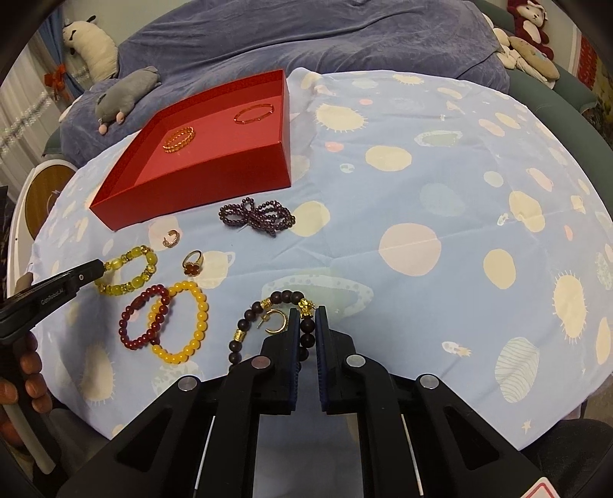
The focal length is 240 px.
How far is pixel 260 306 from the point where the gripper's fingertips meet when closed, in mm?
40

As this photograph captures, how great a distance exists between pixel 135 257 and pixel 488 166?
390 mm

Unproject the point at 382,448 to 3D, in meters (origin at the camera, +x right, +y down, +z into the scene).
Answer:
(0.017, 0.045, 0.040)

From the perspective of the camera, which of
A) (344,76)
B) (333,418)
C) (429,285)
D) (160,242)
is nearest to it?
(333,418)

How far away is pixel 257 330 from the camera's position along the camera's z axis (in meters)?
0.149

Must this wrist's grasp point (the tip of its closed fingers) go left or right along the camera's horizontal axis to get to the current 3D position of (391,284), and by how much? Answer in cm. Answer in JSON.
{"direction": "right", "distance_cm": 5.5}

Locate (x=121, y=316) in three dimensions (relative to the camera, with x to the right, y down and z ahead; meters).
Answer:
(-0.176, 0.055, 0.168)

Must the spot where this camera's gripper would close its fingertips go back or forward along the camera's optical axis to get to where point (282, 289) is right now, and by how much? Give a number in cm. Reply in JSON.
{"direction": "forward", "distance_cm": 3.2}

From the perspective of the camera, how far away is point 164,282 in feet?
0.585

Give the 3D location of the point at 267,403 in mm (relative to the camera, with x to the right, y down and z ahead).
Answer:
(-13, 45, 63)

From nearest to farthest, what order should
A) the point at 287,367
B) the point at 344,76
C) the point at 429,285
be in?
the point at 287,367, the point at 429,285, the point at 344,76

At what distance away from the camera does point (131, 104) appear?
70.1cm

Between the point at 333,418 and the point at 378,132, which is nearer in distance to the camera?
the point at 333,418

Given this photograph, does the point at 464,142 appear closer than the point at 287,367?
No

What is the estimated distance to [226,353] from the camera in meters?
0.144

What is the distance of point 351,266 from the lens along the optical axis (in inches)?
6.35

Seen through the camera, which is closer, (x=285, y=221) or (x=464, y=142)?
(x=285, y=221)

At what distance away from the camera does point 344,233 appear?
0.176m

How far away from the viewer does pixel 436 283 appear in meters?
0.145

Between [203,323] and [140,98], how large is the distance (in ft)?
4.186

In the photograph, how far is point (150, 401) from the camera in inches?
5.02

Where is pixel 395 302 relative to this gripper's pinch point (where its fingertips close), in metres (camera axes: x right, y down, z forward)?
(0.055, -0.007, 0.015)

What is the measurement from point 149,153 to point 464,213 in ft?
1.426

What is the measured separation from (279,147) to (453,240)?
15.2 cm

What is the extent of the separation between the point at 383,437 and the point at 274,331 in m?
0.109

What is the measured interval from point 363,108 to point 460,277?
0.252 metres

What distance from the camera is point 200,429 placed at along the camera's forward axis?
5.2cm
